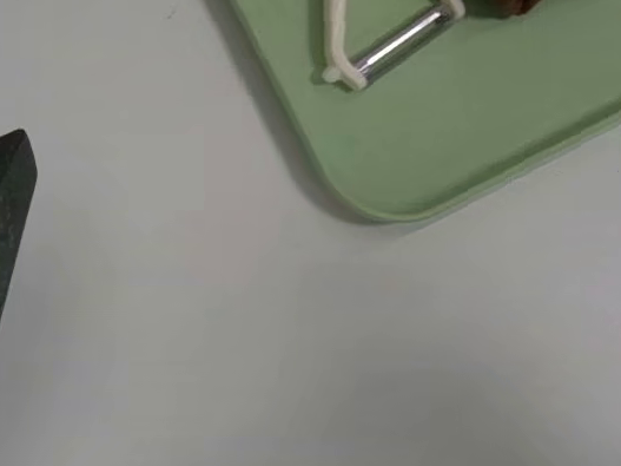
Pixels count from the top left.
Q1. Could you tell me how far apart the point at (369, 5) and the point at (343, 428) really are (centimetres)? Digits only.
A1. 16.9

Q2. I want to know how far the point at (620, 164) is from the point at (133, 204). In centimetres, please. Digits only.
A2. 20.4

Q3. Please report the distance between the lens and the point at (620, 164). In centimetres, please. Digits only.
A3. 32.7

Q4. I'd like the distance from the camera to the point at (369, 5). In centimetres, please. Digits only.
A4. 31.3

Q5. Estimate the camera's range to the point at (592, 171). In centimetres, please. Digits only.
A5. 32.4

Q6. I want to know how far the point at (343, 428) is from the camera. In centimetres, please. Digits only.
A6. 28.4

